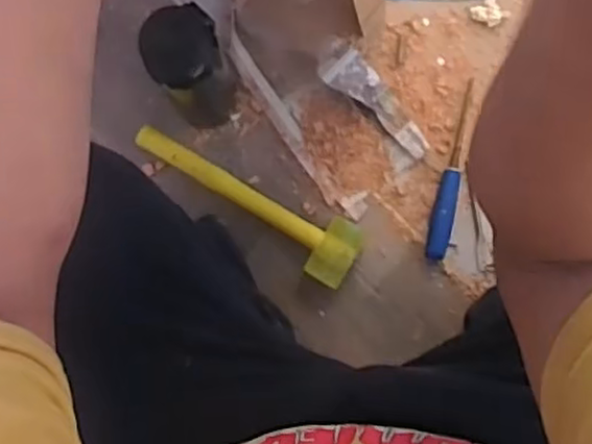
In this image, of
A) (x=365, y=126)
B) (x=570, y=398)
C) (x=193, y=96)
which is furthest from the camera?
(x=365, y=126)

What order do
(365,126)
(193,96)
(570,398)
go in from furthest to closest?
(365,126), (193,96), (570,398)

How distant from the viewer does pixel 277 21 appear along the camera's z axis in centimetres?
94.1

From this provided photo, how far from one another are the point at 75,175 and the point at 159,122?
0.641m

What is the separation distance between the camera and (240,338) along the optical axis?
513 millimetres

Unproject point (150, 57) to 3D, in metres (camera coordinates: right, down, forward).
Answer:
(-0.142, -0.162, 0.699)

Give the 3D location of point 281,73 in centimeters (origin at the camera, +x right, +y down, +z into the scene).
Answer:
(-1.9, -19.6, 94.4)

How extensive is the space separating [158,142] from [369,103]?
0.880ft

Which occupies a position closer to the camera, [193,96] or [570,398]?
[570,398]

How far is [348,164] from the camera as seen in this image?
92.1 centimetres

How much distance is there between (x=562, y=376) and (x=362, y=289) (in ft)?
2.003

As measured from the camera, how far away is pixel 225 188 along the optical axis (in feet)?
2.981

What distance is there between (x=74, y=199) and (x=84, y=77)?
59 millimetres

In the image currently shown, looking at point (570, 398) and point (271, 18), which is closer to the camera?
point (570, 398)

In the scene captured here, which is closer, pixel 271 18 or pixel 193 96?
pixel 193 96

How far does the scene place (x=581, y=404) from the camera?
291mm

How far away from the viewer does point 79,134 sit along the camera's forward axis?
0.310 meters

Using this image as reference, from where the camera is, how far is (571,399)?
297 mm

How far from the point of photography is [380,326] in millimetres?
910

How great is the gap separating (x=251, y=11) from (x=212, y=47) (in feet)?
0.812

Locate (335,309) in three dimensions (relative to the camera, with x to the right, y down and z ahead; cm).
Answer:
(5.0, 10.9, 91.6)

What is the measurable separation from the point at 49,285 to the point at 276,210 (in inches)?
22.82

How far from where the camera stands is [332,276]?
88.1cm
